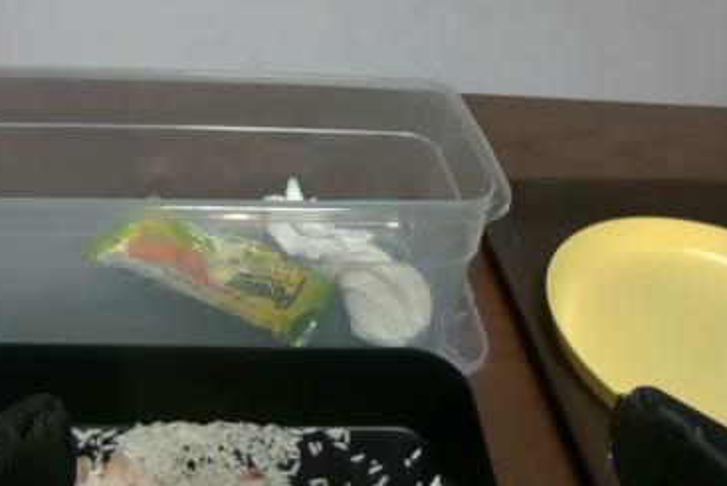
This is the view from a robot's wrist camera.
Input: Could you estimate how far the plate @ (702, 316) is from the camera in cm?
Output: 35.6
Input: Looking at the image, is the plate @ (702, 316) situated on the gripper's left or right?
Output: right
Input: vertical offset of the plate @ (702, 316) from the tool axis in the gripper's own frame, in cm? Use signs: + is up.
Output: -14.4
